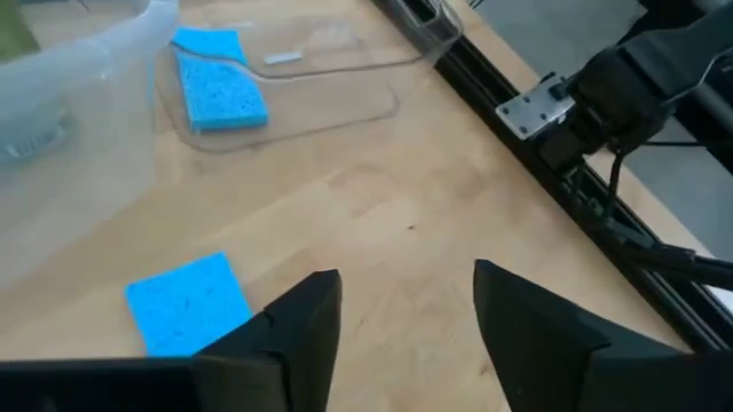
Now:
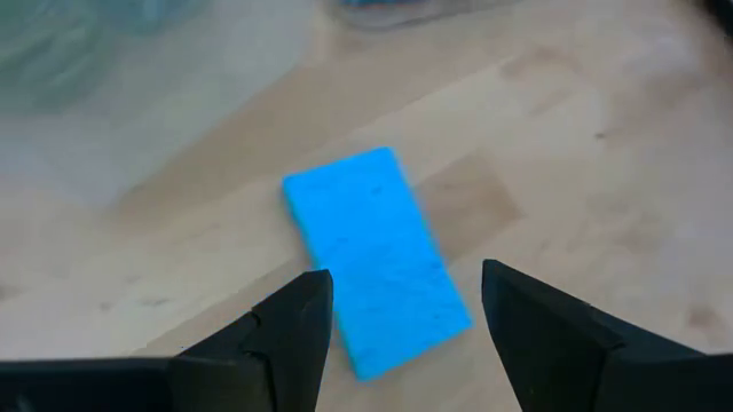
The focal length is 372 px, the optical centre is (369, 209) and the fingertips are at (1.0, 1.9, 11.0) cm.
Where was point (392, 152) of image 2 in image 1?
[225, 257]
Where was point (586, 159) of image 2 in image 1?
[398, 248]
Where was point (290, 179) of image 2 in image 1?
[133, 286]
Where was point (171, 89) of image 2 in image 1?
[26, 217]
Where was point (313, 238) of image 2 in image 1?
[146, 334]
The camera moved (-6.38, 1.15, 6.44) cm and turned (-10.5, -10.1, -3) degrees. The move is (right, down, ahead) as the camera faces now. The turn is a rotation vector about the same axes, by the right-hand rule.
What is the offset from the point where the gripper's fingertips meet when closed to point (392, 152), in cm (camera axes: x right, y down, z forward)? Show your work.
Match in image 1: (225, 257)
Lens distortion: small
With the camera's turn undone = (225, 257) rotated by (10.5, 10.1, 3) degrees = (296, 182)
Disparity in x = 296 - 392 = -96 px
Pixels from centre = 296 - 369 = -73 px
Depth = (focal length * move right - pixels from centre * move ahead) / disparity = (372 * (-6.38) - (-73) * 6.44) / (-96) = (-2373.36 - (-470.12)) / (-96) = -1903.24 / (-96) = 19.8 cm
Right of the camera = (x - centre x) * depth / focal length = (392 - 369) * 19.8 / 372 = 1.2 cm
Down from the camera = (y - centre y) * depth / focal length = (152 - 209) * 19.8 / 372 = -3.0 cm
Offset = (right, down, depth) - fingertips = (1.2, -3.0, 19.8) - (1.0, 1.9, 11.0) = (0.2, -4.9, 8.8) cm
Between the fingers? no
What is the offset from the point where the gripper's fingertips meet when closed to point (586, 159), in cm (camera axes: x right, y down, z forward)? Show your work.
Match in image 1: (398, 248)
Lens distortion: small
With the camera's turn undone = (398, 248) rotated by (10.5, 10.1, 3) degrees = (465, 183)
Disparity in x = 465 - 586 = -121 px
Pixels from centre = 465 - 369 = 96 px
Depth = (focal length * move right - pixels from centre * move ahead) / disparity = (372 * (-6.38) - 96 * 6.44) / (-121) = (-2373.36 - 618.24) / (-121) = -2991.6 / (-121) = 24.7 cm
Right of the camera: about 14.6 cm
Down from the camera: about -3.4 cm
Offset = (right, down, depth) - fingertips = (14.6, -3.4, 24.7) - (1.0, 1.9, 11.0) = (13.6, -5.3, 13.7) cm
Between the fingers? no
